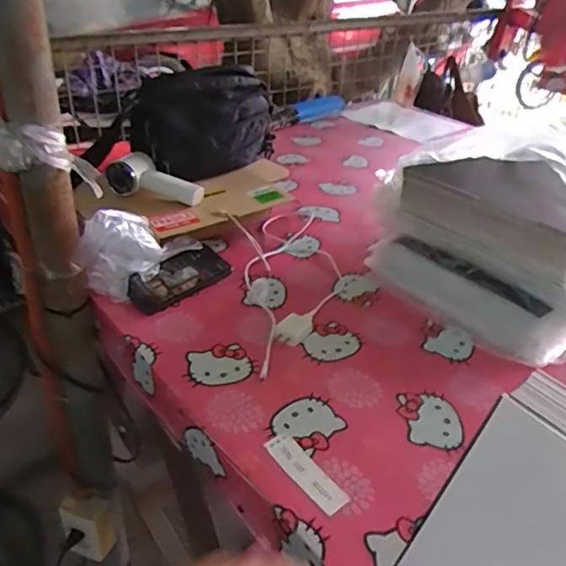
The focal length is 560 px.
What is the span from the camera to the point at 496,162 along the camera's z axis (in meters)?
0.822

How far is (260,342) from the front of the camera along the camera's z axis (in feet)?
2.450

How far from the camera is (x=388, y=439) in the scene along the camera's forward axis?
2.057ft

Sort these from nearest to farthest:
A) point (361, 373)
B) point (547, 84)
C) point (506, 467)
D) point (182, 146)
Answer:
1. point (506, 467)
2. point (361, 373)
3. point (182, 146)
4. point (547, 84)

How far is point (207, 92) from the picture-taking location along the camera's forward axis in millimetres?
936

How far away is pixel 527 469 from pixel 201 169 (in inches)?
30.08

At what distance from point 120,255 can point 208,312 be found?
149 millimetres

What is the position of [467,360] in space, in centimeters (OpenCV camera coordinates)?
(24.5, 10.4, 73.9)

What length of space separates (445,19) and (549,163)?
5.004 feet

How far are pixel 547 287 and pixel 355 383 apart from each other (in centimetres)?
26.6

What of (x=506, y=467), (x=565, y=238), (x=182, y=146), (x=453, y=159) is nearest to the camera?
(x=506, y=467)

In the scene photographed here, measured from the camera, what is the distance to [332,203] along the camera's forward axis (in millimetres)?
1171

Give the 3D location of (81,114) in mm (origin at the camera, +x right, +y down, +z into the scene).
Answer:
(-541, -450, 1488)

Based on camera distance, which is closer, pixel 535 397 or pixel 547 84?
pixel 535 397

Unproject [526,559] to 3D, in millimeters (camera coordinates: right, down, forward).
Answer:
(166, 189, 379)

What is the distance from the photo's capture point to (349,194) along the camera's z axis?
1181 millimetres

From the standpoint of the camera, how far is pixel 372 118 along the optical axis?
5.201 feet

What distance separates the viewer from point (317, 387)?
68.3 cm

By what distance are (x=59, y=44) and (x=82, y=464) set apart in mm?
975

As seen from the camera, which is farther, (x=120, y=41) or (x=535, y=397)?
(x=120, y=41)

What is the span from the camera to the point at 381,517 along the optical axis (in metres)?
0.540

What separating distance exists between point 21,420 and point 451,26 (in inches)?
76.83

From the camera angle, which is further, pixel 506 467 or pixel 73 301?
pixel 73 301
